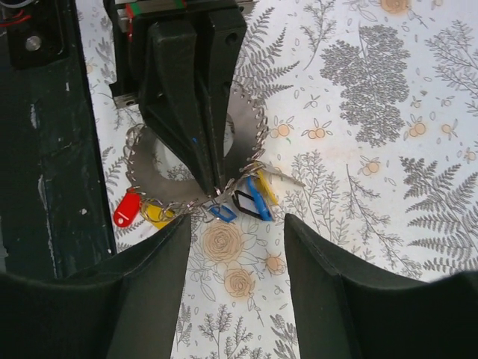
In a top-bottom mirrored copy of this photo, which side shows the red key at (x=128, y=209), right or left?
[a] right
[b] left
b
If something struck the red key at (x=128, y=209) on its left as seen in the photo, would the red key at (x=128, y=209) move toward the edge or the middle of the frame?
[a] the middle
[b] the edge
a
